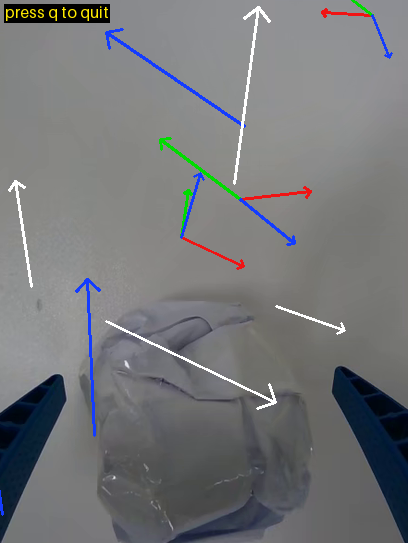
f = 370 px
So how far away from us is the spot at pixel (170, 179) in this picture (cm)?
15.9 centimetres

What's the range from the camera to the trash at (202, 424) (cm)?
9.5 centimetres

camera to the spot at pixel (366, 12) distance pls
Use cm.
16.6 centimetres

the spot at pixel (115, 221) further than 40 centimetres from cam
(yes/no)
no

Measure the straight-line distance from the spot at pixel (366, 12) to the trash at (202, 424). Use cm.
18.8 centimetres

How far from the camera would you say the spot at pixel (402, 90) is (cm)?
16.6 centimetres

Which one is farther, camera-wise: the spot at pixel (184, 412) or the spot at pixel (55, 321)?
the spot at pixel (55, 321)

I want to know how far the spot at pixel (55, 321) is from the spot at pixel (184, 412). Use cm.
8.5 centimetres

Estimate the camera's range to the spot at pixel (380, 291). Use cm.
16.3 centimetres

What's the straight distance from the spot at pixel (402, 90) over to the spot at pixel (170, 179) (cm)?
11.3 centimetres

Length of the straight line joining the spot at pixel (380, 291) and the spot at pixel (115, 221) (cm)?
12.1 centimetres

